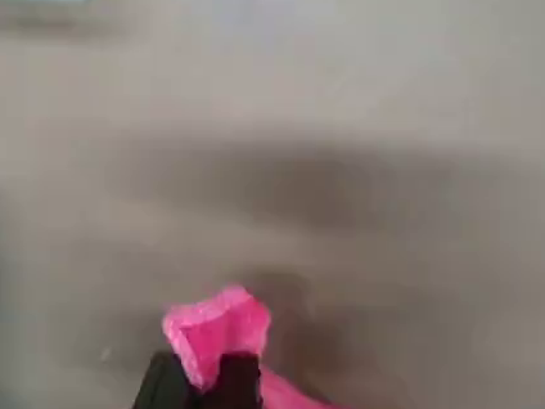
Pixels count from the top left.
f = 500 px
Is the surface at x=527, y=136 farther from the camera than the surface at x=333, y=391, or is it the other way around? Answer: surface at x=333, y=391
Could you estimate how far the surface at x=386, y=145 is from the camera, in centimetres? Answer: 20
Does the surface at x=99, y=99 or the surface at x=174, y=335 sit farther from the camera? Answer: surface at x=99, y=99
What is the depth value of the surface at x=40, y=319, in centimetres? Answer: 24
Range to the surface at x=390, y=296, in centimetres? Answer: 22
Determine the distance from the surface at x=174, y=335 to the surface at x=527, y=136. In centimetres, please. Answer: 15
